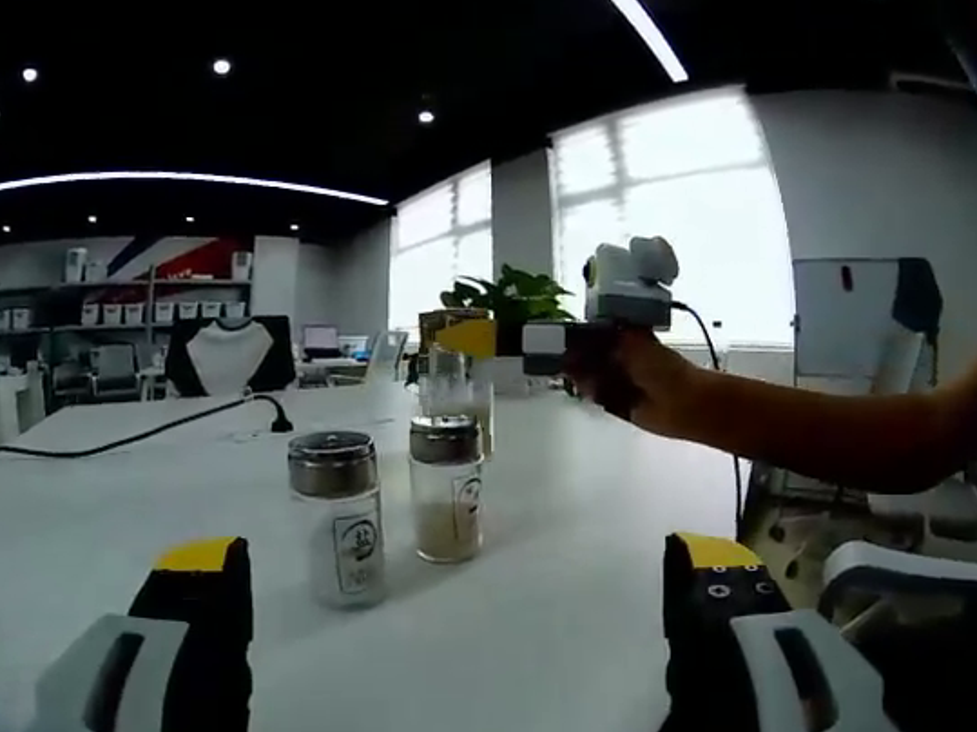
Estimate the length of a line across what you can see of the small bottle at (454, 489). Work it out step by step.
Actual size ≈ 4.0 cm
Edge pixels: (412, 489), (479, 489)
Size in the image = 479 - 412 = 67 px
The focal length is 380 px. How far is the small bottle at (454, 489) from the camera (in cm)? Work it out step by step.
Distance = focal length · actual size / size in the image = 380 · 4.0 / 67 = 22.7 cm
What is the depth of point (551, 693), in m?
0.107
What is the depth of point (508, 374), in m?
1.015
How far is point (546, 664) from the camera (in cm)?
12.6
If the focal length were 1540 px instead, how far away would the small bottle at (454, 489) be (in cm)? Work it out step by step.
Distance = focal length · actual size / size in the image = 1540 · 4.0 / 67 = 91.9 cm
